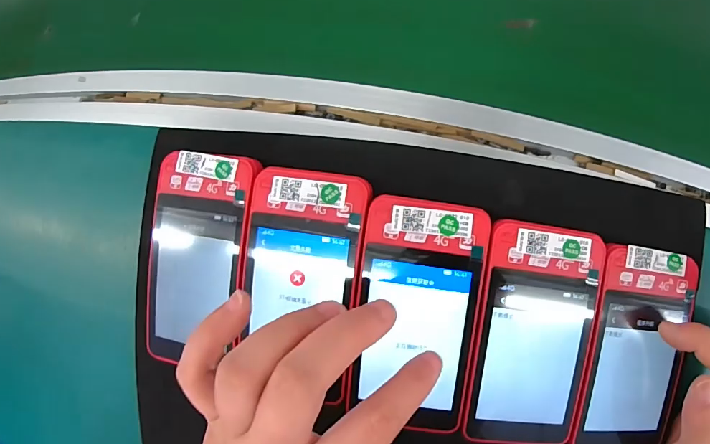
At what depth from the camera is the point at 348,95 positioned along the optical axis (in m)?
0.255

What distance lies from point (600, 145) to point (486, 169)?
0.076m

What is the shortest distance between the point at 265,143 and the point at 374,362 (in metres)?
0.142

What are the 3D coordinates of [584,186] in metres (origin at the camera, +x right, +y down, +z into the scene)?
(0.126, -0.022, 0.222)

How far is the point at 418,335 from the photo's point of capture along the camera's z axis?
213 millimetres

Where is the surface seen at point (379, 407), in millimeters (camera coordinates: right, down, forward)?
(7, 67, 151)

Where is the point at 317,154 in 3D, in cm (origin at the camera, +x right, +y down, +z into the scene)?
(-2.2, -3.9, 25.2)

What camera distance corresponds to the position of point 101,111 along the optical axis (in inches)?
11.45

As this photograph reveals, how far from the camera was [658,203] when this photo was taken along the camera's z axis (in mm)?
213

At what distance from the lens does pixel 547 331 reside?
20.1 cm

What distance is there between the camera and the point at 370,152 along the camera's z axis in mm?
244

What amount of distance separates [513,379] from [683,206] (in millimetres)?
148

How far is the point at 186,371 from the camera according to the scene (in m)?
0.159

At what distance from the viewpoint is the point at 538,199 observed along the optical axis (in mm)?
225

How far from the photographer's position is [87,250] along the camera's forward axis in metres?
0.272
